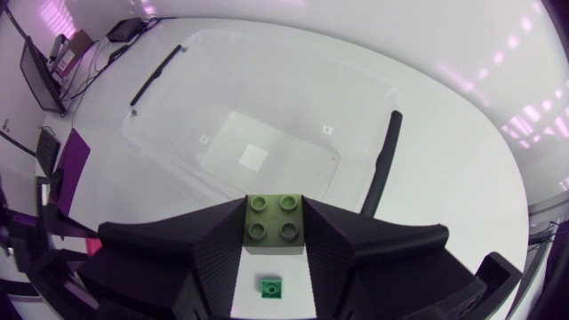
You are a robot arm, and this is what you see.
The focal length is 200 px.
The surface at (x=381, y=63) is 0.0 cm above the work surface.
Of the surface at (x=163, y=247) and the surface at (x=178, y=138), the surface at (x=163, y=247) is higher.
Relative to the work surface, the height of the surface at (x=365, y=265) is 27.9 cm.
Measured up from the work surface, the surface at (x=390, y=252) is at 28.3 cm.
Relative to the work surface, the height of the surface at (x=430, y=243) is 28.2 cm.
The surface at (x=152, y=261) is 28.7 cm above the work surface.
